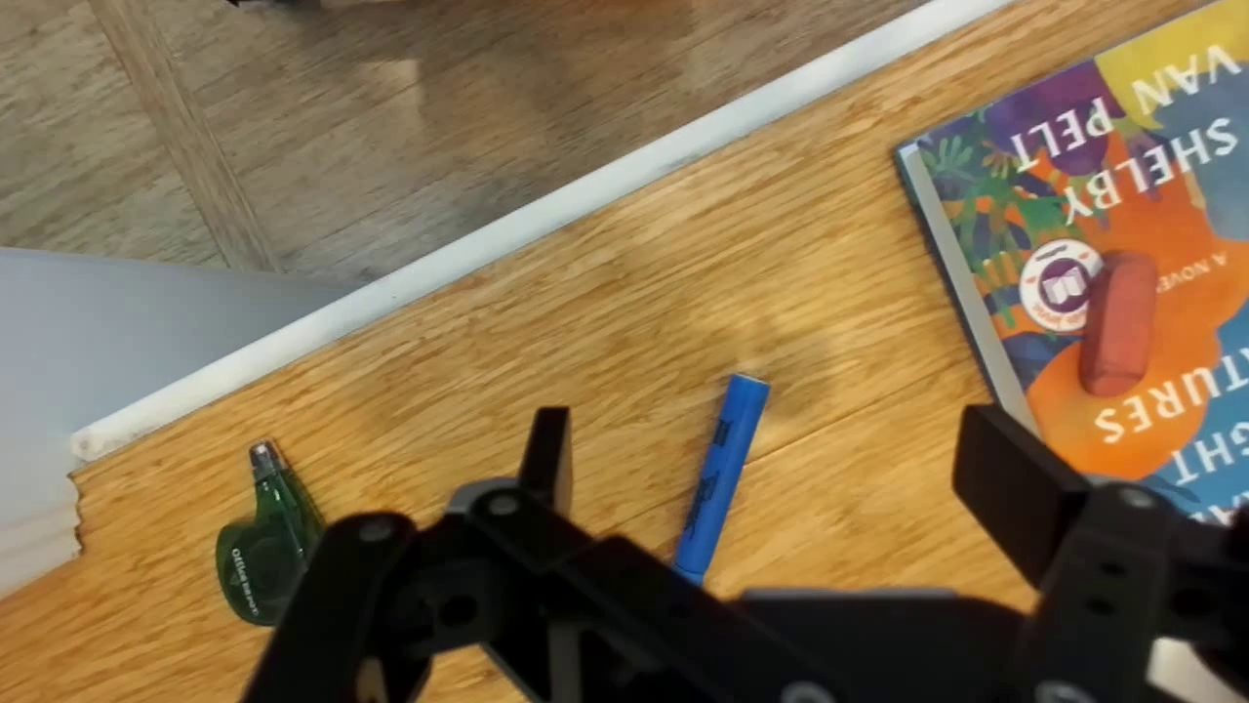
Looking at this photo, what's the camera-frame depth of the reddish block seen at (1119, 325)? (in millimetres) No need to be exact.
Close to 287 mm.
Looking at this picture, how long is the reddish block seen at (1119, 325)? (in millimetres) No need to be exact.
58 mm.
